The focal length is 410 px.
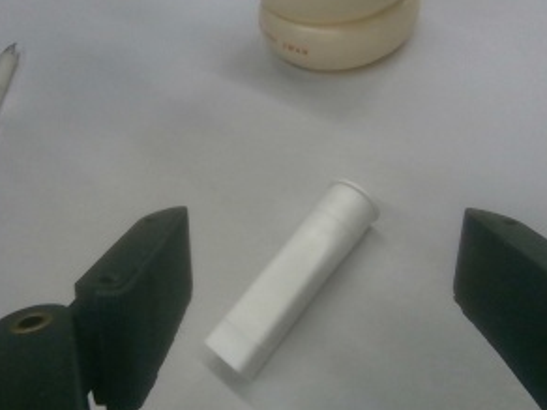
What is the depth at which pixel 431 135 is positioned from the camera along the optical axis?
0.704 ft

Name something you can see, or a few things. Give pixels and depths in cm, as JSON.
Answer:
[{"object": "white tube", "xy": [293, 278], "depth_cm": 15.9}, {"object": "table", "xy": [544, 120], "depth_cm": 20.7}]

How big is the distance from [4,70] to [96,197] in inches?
6.45

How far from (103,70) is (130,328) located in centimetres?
27.8

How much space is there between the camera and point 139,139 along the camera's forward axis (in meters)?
0.25

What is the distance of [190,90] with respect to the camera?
269mm

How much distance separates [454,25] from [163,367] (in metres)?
0.27

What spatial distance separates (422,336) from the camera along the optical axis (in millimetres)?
158

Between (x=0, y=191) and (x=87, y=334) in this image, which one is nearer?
(x=87, y=334)

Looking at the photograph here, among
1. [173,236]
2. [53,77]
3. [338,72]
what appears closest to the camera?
[173,236]

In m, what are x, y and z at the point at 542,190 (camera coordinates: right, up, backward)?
(0.125, 0.007, -0.185)

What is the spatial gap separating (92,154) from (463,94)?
8.73 inches

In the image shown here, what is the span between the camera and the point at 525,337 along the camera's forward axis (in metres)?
0.07

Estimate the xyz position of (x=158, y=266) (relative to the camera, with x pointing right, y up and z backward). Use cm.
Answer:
(-2.3, -1.2, -8.0)

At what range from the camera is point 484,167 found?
0.647ft

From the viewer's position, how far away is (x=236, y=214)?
0.21 meters

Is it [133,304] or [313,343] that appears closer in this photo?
[133,304]

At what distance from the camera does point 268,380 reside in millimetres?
159
